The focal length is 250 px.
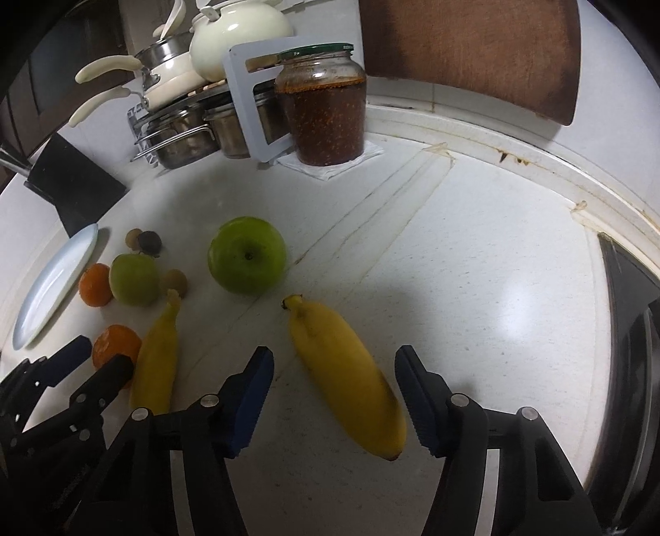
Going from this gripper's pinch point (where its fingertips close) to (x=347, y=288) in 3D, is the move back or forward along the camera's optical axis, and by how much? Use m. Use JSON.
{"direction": "forward", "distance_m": 0.036}

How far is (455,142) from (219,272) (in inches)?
12.59

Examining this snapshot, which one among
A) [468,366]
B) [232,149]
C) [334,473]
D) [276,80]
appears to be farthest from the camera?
[232,149]

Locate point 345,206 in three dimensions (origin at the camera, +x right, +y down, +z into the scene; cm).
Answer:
(1.1, -7.0, 22.1)

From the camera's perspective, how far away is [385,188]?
23.3 cm

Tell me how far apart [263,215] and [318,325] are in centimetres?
14.8

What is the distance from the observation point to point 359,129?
9.72 inches

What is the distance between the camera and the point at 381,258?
0.178 m

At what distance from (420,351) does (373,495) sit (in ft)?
0.270

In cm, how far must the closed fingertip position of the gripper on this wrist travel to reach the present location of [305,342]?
1.8

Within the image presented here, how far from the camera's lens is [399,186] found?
0.233 metres

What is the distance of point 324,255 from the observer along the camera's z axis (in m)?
0.186

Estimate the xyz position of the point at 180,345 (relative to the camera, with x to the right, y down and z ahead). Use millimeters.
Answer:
(-107, 43, 152)

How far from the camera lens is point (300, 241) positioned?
0.199 m

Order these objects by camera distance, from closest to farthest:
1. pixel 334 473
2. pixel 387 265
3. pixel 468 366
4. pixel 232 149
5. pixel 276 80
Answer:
pixel 334 473 < pixel 468 366 < pixel 387 265 < pixel 276 80 < pixel 232 149

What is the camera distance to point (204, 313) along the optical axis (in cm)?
16.7

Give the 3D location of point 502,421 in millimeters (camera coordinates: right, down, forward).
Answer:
(56, 46, 62)

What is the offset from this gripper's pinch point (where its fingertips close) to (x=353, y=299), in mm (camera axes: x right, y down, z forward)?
(11, -27, 31)

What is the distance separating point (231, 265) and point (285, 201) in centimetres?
12.4

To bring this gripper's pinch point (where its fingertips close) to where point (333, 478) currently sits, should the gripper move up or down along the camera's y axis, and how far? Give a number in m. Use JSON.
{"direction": "down", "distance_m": 0.057}

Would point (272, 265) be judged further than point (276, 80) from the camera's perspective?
No

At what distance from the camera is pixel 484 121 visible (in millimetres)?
234

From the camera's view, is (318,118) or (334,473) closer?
(334,473)

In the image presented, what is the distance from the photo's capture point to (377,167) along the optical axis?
0.264 meters

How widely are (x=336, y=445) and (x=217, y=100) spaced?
0.403 meters

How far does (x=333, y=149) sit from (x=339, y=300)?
0.606 feet

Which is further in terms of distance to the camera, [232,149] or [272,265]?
[232,149]
